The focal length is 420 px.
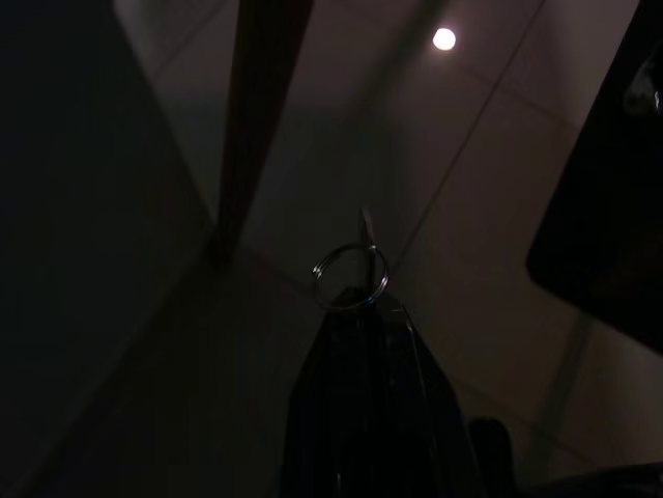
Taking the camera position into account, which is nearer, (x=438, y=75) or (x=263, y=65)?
(x=263, y=65)

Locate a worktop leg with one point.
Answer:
[254,115]

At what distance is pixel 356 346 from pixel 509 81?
955mm

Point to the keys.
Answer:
(352, 274)

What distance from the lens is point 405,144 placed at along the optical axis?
811 millimetres

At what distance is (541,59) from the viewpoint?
89.8 cm

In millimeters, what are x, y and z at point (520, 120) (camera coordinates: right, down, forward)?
(390, -267, 852)

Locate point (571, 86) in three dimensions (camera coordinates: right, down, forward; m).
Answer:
(0.518, -0.353, 0.886)

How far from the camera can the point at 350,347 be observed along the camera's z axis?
8.0cm

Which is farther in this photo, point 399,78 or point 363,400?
point 399,78

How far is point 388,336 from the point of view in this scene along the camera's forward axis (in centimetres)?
8.2

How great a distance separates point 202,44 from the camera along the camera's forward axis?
833 millimetres

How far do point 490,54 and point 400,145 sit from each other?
31.5 cm

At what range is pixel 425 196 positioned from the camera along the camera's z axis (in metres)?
0.779

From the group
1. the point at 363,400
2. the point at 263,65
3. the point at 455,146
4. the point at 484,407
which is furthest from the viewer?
the point at 455,146

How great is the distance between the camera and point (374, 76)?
2.789 ft

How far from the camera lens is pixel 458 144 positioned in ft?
2.696

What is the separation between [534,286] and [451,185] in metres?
0.240

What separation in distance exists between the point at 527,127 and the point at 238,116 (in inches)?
27.60
